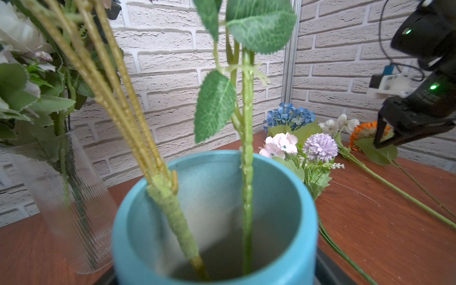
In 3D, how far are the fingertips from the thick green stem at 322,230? approx. 258 mm
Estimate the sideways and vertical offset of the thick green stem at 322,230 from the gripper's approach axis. 168 mm to the right / 154 mm down
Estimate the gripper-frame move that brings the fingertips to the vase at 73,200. 207 mm to the left / 72 mm down / 103 mm forward
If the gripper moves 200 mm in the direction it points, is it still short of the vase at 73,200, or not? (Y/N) N
